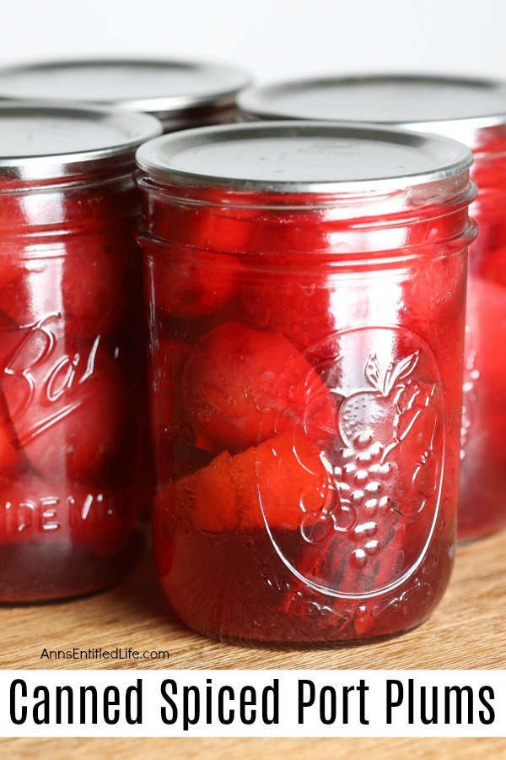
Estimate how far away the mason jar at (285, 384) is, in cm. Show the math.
Edges: (304, 125), (304, 643)
Actual span ~ 12.5 cm
Span in pixels = 643 - 125 = 518 px
Focal length ~ 1940 px
Depth = focal length * actual span / span in pixels = 1940 * 12.5 / 518 = 46.8 cm
